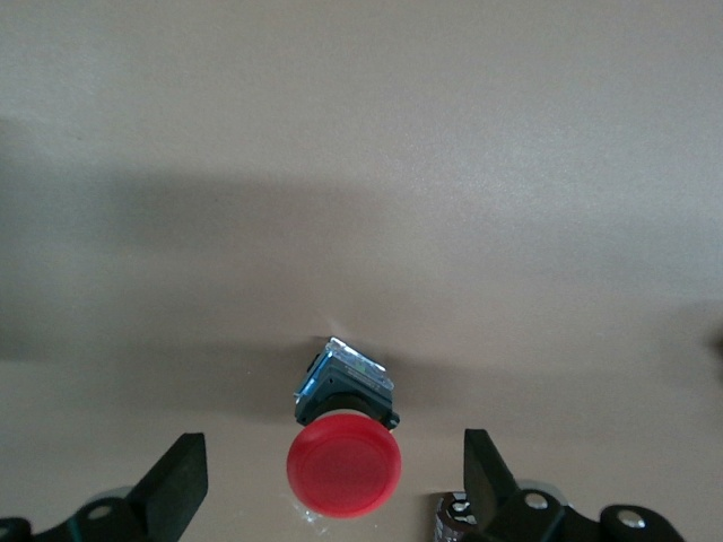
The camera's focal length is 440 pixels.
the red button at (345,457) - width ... 38 millimetres
